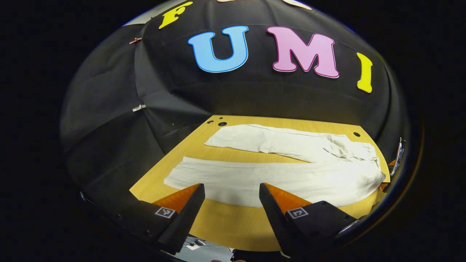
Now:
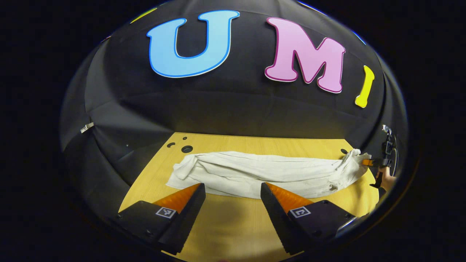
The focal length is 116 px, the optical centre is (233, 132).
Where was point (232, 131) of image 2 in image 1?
[257, 112]
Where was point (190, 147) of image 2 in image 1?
[225, 123]
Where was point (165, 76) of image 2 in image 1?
[208, 72]
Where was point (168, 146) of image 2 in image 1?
[207, 123]
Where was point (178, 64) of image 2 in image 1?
[217, 63]
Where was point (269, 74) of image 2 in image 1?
[276, 67]
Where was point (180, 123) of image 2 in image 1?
[218, 106]
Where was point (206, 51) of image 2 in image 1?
[233, 55]
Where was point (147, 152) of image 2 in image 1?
[189, 131]
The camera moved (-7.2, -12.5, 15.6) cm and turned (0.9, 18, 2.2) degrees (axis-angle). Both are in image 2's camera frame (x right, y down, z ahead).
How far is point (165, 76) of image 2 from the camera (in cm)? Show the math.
Match in image 1: (208, 72)
Lens distortion: too large to triangulate
Depth by eye ≈ 31.2 cm
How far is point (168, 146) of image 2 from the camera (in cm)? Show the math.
Match in image 1: (207, 123)
Lens distortion: too large to triangulate
Depth by eye ≈ 50.7 cm
